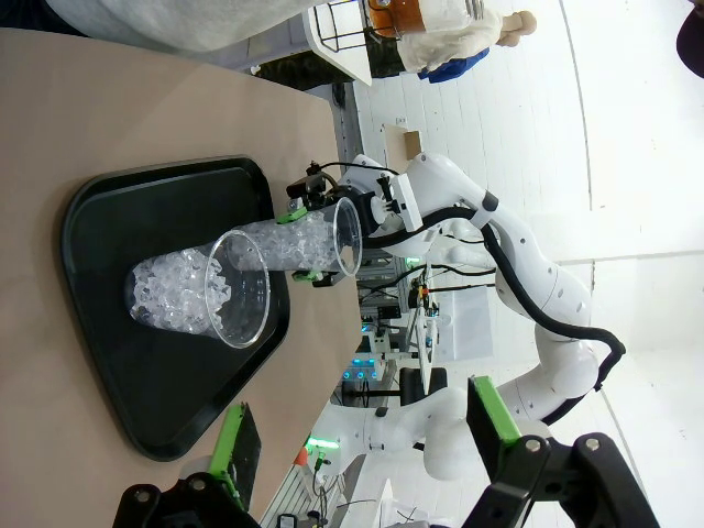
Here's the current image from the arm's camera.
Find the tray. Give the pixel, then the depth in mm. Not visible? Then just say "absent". (111, 220), 292 millimetres
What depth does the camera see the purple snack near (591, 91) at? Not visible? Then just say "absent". absent
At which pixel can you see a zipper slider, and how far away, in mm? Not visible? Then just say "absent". absent
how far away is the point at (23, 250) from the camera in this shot 208 millimetres
